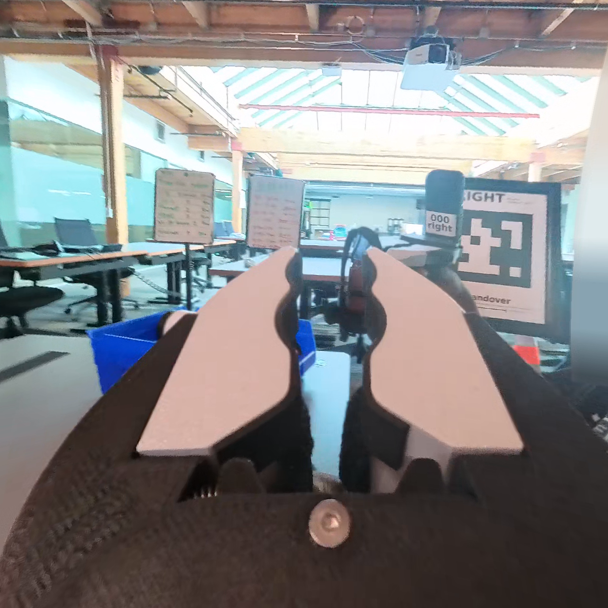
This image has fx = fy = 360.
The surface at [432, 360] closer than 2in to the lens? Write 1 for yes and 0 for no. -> 0
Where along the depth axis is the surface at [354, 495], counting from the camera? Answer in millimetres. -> That's 55mm.
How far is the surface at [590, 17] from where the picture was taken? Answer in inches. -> About 126in from the camera.
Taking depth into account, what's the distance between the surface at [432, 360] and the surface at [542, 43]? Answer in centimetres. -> I'd say 498cm.
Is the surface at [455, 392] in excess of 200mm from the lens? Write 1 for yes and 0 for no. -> 0
